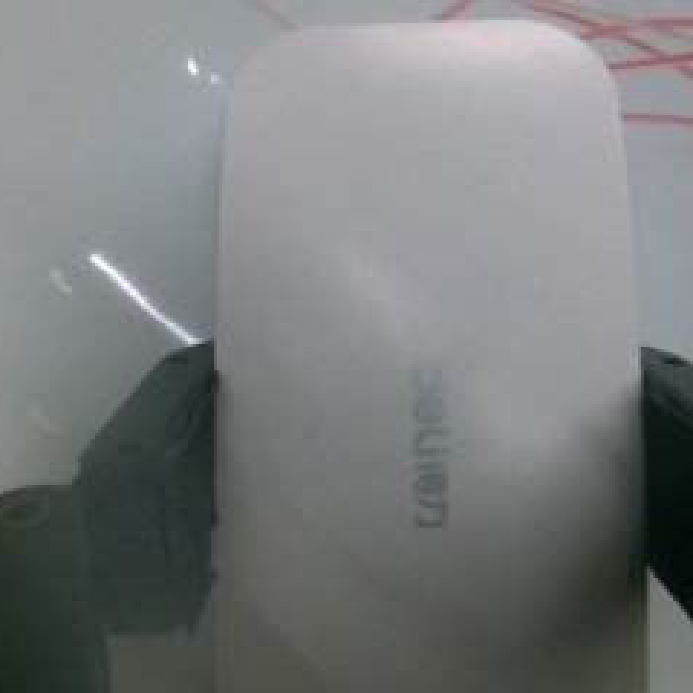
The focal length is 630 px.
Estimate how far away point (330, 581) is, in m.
0.09
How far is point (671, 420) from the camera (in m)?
0.08
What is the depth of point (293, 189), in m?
0.09
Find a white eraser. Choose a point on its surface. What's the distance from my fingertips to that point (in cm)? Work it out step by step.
Where the fingertips would meet: pixel (409, 382), depth ≈ 11.2 cm
White eraser: pixel (425, 544), depth ≈ 8.4 cm
Forward = object depth - fingertip depth = 8.4 - 11.2 = -2.8 cm
Right of the fingertips ≈ 0.0 cm
Down from the fingertips ≈ 2.0 cm
Total distance = √(forward² + right² + down²) = √((-2.8)² + 0.0² + 2.0²) = 3.4 cm
